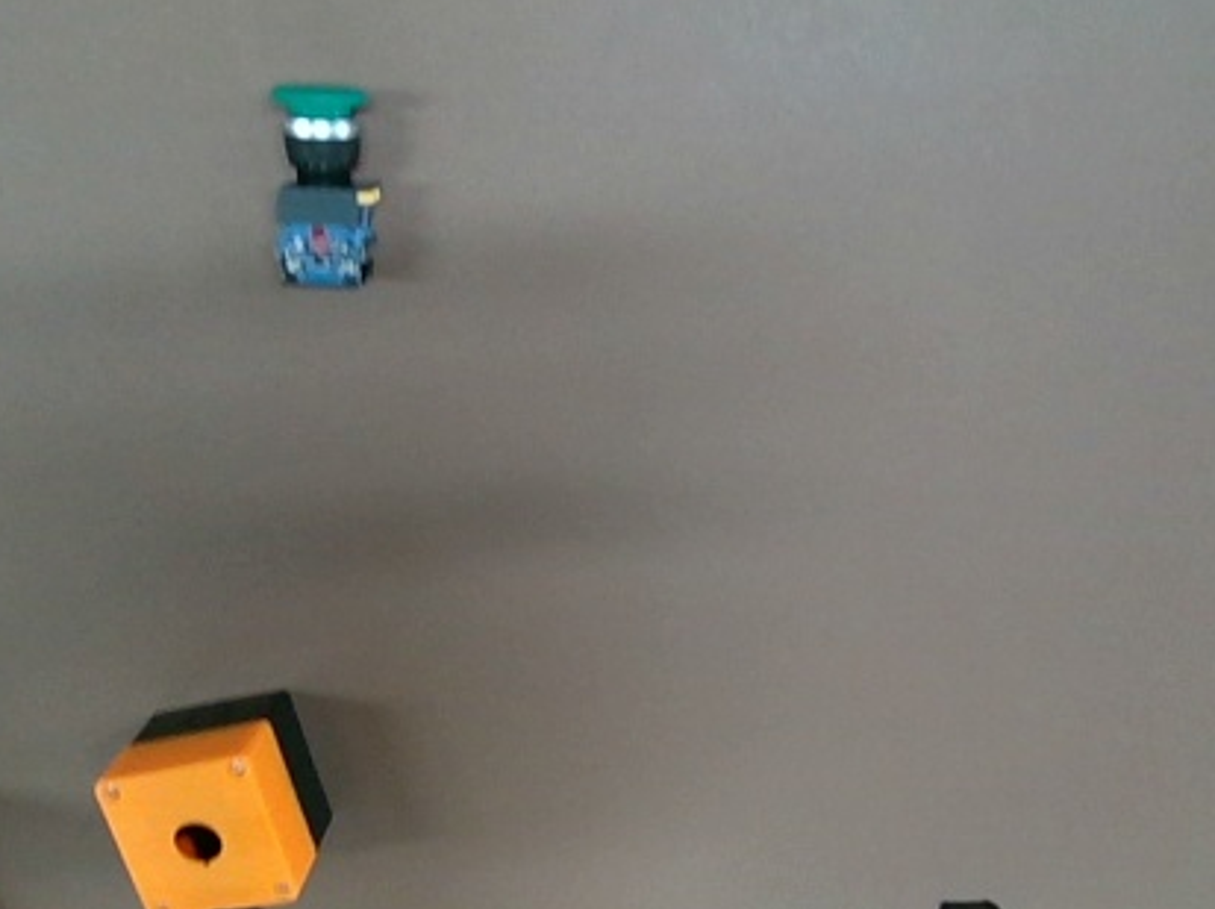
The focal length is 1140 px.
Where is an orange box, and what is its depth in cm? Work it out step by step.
Location: (207, 813)
Edge pixels: (116, 840), (301, 804)
Span in pixels = sqrt((301 - 116)**2 + (840 - 804)**2) = 188 px
Actual span ~ 8.1 cm
Depth = focal length * actual span / span in pixels = 1140 * 8.1 / 188 = 49.1 cm
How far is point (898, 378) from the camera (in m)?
0.514
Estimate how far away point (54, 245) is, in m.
0.485
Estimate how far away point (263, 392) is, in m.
0.509
